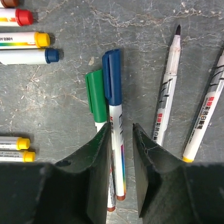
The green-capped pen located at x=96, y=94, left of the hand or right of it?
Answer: To center on the green-capped pen located at x=96, y=94, the arm must translate left.
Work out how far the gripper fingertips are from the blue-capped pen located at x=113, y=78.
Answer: The blue-capped pen located at x=113, y=78 sits 1.6 inches from the gripper's fingertips.
